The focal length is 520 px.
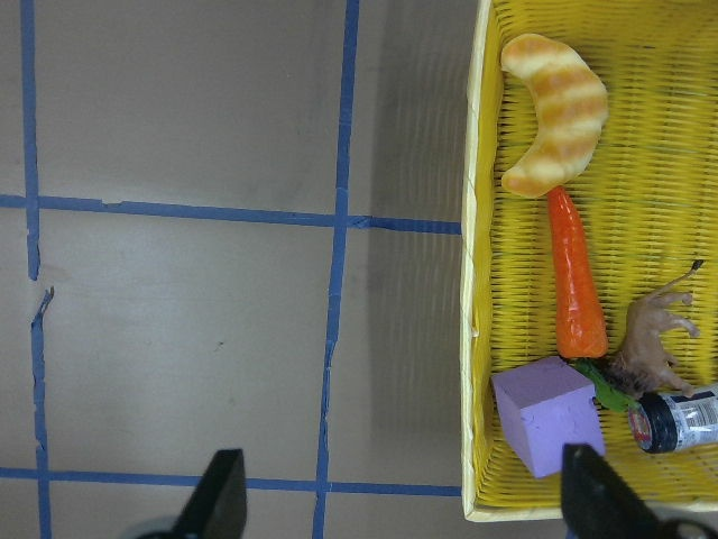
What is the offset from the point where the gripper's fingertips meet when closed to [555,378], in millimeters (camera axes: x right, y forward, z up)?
(135, 233, -23)

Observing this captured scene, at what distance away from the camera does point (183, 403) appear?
0.439m

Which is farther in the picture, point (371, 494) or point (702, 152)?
point (371, 494)

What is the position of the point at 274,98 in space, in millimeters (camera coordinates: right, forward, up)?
(-66, 396, 132)

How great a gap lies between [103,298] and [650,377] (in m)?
0.439

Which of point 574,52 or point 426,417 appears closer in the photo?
point 574,52

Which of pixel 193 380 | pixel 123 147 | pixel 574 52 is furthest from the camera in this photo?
pixel 193 380

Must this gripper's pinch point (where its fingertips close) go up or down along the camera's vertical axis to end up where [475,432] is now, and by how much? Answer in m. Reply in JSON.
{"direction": "down", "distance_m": 0.061}

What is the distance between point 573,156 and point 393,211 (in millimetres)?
138

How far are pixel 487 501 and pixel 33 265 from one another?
39.9cm

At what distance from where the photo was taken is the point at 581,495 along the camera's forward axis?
5.21 inches

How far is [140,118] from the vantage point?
0.396 meters

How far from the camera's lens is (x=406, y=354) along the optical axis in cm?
43.7

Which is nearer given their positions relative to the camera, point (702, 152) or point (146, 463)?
point (702, 152)

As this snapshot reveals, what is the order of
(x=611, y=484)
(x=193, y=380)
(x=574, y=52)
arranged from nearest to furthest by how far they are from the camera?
1. (x=611, y=484)
2. (x=574, y=52)
3. (x=193, y=380)

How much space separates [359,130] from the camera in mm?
403

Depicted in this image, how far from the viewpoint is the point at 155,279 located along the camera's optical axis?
41.9 centimetres

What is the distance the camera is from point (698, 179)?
1.353 feet

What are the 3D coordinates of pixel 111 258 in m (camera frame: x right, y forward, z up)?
(-0.199, 0.415, 0.010)

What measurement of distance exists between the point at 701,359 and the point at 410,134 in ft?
1.018

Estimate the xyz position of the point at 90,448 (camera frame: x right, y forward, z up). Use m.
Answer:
(-0.231, 0.445, -0.152)

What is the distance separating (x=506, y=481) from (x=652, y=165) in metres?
0.273

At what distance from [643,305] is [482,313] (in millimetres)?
134

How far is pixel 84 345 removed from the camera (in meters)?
0.428

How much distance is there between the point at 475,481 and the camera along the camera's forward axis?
0.383 meters

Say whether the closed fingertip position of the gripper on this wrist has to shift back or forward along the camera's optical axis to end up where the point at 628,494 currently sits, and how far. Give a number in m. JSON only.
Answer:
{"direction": "back", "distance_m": 0.044}

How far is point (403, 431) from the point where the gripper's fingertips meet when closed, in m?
0.301
